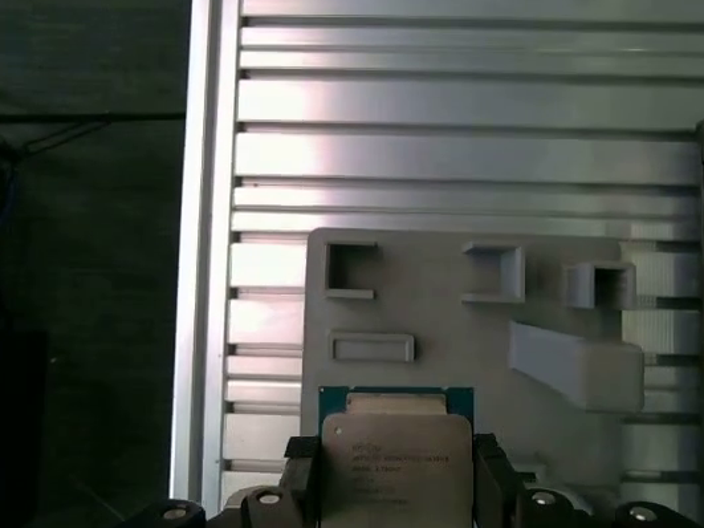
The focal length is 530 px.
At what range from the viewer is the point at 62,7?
1.323m

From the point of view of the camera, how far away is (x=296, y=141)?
0.379 m

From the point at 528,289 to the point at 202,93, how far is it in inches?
10.70

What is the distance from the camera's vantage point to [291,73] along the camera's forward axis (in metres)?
0.384

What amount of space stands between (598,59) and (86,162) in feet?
4.017

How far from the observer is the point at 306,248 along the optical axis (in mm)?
371

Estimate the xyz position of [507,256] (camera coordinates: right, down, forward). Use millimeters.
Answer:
(102, -5, 344)

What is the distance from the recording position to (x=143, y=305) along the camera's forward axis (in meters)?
1.244

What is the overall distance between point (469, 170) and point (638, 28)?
0.162 meters

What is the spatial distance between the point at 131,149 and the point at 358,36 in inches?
41.20

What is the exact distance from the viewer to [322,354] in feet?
1.191

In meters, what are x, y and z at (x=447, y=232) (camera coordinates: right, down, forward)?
(0.066, -0.022, 0.365)

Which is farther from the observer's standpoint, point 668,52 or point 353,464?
point 668,52

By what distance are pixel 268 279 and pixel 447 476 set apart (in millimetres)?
248

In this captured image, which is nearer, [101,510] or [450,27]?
[450,27]

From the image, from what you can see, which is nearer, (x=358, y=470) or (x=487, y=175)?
(x=358, y=470)

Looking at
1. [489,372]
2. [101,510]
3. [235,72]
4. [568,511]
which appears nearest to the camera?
[568,511]

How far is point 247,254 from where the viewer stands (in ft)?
1.239

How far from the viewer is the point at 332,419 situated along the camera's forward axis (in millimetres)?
152

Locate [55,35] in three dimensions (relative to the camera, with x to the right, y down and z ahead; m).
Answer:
(-0.752, -0.579, 1.320)

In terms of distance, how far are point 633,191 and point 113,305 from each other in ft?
3.851

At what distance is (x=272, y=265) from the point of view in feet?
1.235

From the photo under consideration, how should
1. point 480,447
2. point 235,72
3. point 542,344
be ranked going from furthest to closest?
point 235,72, point 542,344, point 480,447
